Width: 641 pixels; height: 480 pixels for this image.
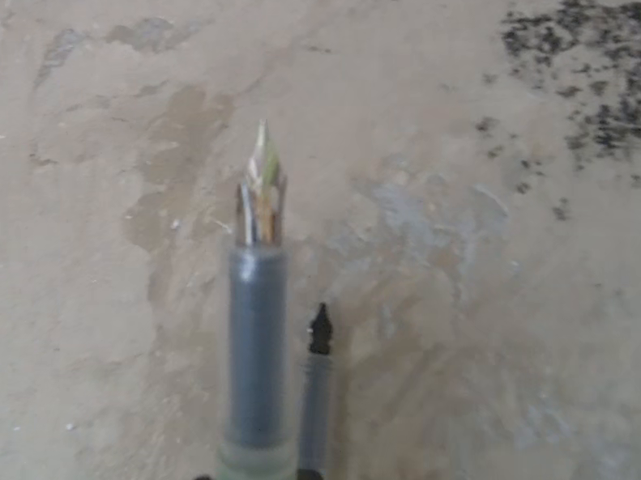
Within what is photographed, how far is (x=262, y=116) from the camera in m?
0.18

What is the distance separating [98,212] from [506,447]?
0.14 metres

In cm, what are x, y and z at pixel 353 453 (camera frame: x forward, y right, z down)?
(15.1, 0.7, 5.2)

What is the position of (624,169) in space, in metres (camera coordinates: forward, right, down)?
(0.164, 0.082, -0.019)

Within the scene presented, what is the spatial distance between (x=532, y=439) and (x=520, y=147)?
2.94 inches

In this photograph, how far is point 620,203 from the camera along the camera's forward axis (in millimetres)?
162

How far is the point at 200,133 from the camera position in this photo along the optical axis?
184 mm

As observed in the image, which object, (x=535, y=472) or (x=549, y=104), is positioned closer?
(x=535, y=472)

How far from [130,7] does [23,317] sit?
0.12m

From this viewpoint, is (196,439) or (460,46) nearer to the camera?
(196,439)

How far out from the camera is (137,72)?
0.19m

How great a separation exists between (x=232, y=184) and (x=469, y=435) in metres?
0.10

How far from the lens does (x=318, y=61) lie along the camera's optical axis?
18.6 centimetres

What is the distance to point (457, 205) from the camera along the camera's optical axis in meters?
0.17

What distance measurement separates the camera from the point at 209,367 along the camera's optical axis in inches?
6.37

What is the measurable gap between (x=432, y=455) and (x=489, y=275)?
0.05 meters

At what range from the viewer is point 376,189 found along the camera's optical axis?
0.561 feet

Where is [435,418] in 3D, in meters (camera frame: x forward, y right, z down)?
(0.152, 0.028, 0.043)

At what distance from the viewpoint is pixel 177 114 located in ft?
0.61

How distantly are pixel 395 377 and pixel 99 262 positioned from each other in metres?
0.10
